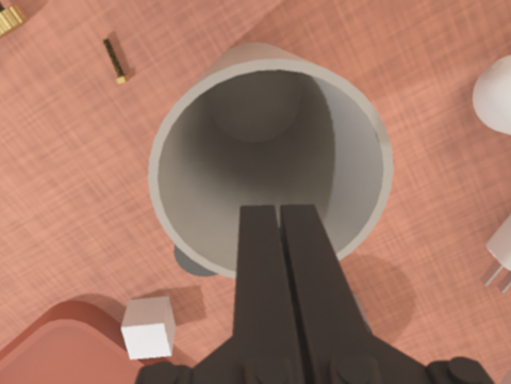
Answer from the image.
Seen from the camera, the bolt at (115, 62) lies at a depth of 23 cm.
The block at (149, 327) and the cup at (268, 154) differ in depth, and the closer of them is the cup.
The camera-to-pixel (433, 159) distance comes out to 27 cm.
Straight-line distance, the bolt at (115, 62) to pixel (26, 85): 5 cm.
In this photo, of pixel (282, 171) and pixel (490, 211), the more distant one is pixel (490, 211).
